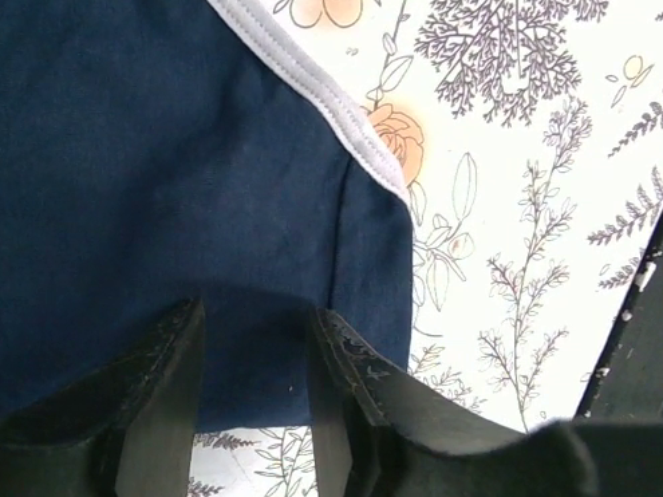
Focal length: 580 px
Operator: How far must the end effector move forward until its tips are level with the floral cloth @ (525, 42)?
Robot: approximately 71 millimetres
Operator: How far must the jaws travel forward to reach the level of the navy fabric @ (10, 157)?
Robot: approximately 17 millimetres
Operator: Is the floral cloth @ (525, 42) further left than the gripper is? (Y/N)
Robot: N
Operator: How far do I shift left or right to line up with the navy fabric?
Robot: 55 millimetres to the left
